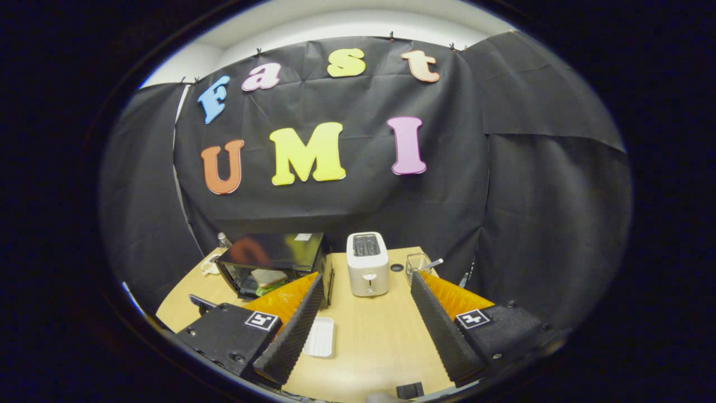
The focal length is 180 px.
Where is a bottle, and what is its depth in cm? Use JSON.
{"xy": [225, 244], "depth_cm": 54.9}
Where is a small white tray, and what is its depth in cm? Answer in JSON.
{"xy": [321, 331], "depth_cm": 37.1}
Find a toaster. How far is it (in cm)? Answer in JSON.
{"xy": [366, 252], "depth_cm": 52.1}
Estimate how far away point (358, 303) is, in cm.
49.0
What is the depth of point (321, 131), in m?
0.738
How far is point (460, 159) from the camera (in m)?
0.765
